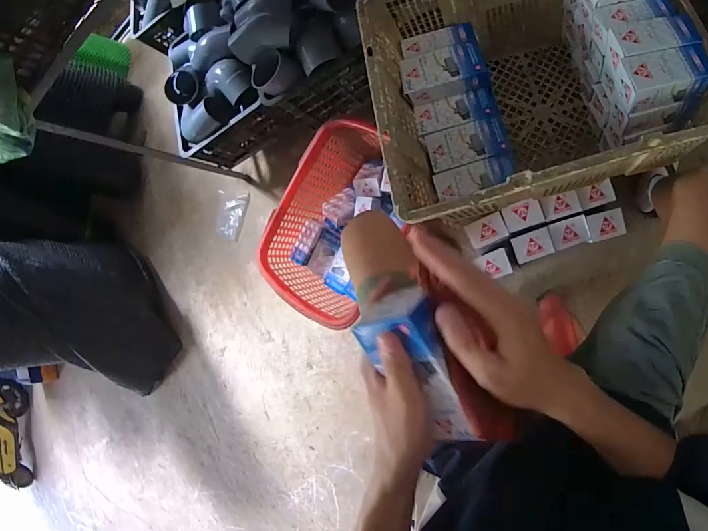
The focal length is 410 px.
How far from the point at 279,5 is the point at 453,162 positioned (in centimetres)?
55.4

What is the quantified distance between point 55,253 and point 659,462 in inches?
63.42

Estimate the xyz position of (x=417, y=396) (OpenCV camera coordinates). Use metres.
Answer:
(0.048, 0.103, 0.307)

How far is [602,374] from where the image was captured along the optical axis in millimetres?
460

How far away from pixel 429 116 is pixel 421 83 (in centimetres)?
6.2

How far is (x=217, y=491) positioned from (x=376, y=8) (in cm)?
168.4

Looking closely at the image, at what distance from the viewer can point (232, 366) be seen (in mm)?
1331

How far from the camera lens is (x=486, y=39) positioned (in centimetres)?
63.4

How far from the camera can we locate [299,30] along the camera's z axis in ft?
2.582

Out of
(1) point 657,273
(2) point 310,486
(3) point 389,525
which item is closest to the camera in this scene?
(3) point 389,525

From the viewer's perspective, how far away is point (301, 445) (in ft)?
3.983

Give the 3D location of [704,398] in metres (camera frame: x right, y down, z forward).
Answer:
(0.895, 0.376, 0.730)

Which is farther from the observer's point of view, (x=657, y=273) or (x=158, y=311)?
(x=158, y=311)

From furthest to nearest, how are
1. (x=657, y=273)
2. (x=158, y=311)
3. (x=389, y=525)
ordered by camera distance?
(x=158, y=311), (x=657, y=273), (x=389, y=525)

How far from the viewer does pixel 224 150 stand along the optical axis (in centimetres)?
106.3

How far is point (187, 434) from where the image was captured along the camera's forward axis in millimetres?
1453

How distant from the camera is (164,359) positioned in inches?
57.29

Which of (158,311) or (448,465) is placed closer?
(448,465)

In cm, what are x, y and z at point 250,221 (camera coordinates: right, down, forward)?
(-34.1, -13.8, 130.1)

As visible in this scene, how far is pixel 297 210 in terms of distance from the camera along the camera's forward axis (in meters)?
1.023

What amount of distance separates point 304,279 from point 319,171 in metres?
0.275

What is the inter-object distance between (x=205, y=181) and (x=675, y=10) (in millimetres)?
1454

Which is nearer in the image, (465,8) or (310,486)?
(465,8)
